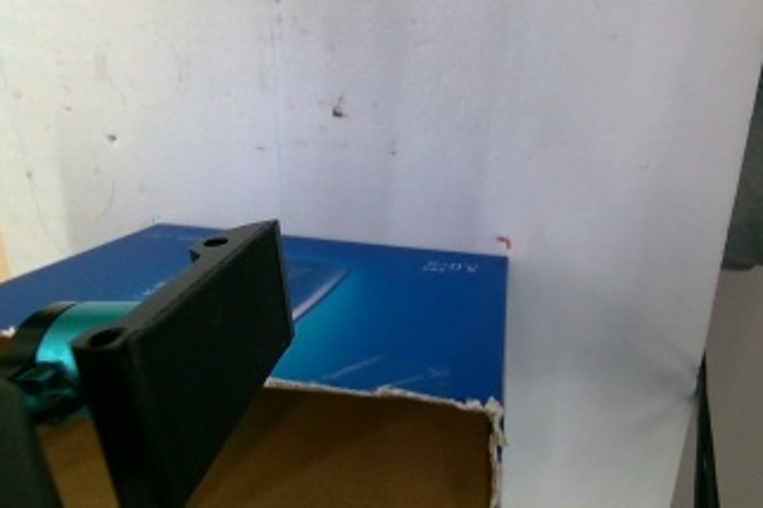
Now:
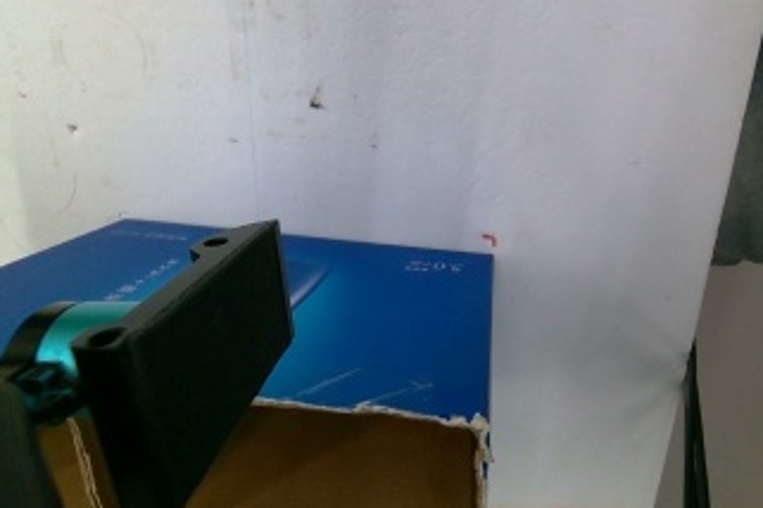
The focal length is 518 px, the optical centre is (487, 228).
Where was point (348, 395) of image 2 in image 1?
[369, 379]
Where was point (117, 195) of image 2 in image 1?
[151, 201]
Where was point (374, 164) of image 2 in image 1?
[393, 170]
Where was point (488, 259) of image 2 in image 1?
[503, 261]
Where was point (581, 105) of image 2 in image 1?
[591, 112]
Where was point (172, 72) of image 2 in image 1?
[204, 84]
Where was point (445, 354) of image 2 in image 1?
[461, 345]
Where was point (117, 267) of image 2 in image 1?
[152, 266]
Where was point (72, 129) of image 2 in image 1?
[112, 139]
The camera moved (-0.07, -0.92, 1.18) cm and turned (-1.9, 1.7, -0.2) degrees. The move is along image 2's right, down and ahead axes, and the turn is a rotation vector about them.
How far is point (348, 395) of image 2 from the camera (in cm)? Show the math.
Same point in image 1: (369, 379)
Lens distortion: small
With the camera's turn undone = (369, 379) rotated by (1.9, -1.7, 0.2) degrees = (353, 361)
Disparity in y = 361 − 395 = -34 px
Pixels from centre = 361 − 228 = 133 px
Depth = (focal length × move down − pixels from centre × move ahead) / disparity = (518 × (-0.92) − 133 × 1.18) / (-34) = (-476.56 − 156.94) / (-34) = -633.5 / (-34) = 18.6 cm
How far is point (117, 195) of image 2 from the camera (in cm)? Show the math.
Same point in image 1: (151, 201)
Lens distortion: small
With the camera's turn undone = (151, 201) rotated by (1.9, -1.7, 0.2) degrees = (128, 182)
Disparity in y = 182 − 195 = -13 px
Pixels from centre = 182 − 228 = -46 px
Depth = (focal length × move down − pixels from centre × move ahead) / disparity = (518 × (-0.92) − (-46) × 1.18) / (-13) = (-476.56 − (-54.28)) / (-13) = -422.28 / (-13) = 32.5 cm
